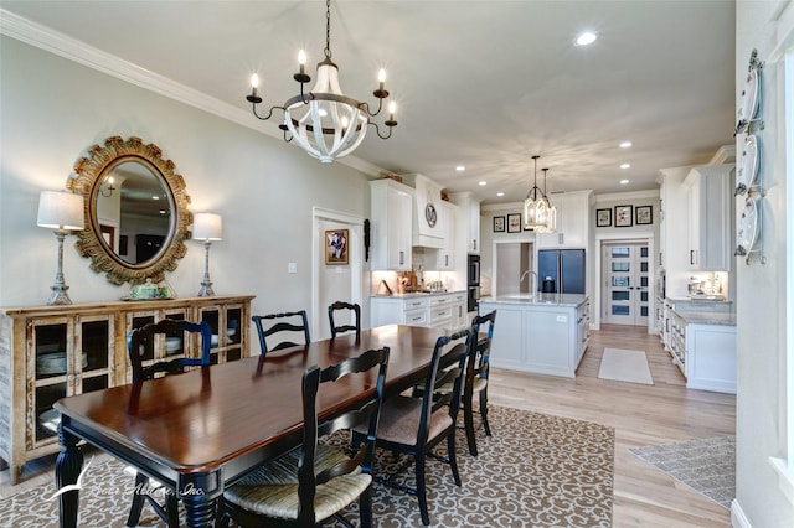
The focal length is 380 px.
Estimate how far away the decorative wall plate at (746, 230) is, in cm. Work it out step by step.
Opposite edges: (749, 196), (746, 257)
Actual size ≈ 28.3 cm
Apparent size = √((749 − 746)² + (257 − 196)²) = 61 px
Distance = focal length × actual size ÷ apparent size = 380 × 28.3 ÷ 61 = 176.3 cm
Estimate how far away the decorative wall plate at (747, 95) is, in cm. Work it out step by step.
Opposite edges: (752, 70), (747, 121)
Actual size ≈ 23.0 cm
Apparent size = √((752 − 747)² + (121 − 70)²) = 51 px
Distance = focal length × actual size ÷ apparent size = 380 × 23.0 ÷ 51 = 171.4 cm
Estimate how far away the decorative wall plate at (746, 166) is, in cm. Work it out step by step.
Opposite edges: (748, 134), (746, 191)
Actual size ≈ 26.2 cm
Apparent size = √((748 − 746)² + (191 − 134)²) = 57 px
Distance = focal length × actual size ÷ apparent size = 380 × 26.2 ÷ 57 = 174.7 cm
